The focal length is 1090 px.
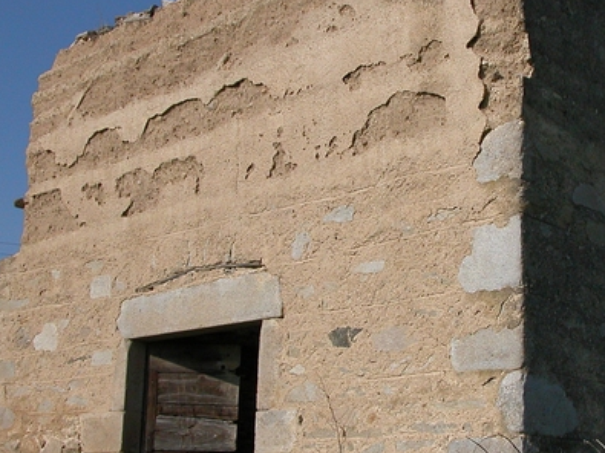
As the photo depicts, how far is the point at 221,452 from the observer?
7353mm

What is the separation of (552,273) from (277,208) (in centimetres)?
185

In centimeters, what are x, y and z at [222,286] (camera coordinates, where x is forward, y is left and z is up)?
(679, 49, -37)

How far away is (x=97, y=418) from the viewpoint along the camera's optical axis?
24.3 ft

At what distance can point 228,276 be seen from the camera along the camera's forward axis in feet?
22.2

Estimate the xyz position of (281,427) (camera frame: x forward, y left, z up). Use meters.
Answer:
(6.22, 0.12, -1.14)

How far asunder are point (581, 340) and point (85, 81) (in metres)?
4.45

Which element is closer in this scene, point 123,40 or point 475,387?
point 475,387

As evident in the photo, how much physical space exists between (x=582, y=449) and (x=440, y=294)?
107 cm

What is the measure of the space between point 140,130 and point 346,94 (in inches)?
75.3

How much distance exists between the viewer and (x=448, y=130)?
19.1ft

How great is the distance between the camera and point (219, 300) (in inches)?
267

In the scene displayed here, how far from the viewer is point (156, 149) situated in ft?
24.8

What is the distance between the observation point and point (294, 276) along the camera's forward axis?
640 cm

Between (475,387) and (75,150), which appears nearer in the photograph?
(475,387)

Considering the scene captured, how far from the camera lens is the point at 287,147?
6685 millimetres

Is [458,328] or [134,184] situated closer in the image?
[458,328]

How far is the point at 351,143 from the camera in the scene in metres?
6.31

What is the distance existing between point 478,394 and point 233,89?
9.27 ft

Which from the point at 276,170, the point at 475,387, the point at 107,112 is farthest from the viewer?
the point at 107,112

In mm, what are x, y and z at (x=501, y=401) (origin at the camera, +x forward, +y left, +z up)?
(5208, -962, -850)

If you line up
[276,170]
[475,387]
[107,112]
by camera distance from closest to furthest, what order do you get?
1. [475,387]
2. [276,170]
3. [107,112]

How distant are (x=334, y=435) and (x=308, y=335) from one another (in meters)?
0.61
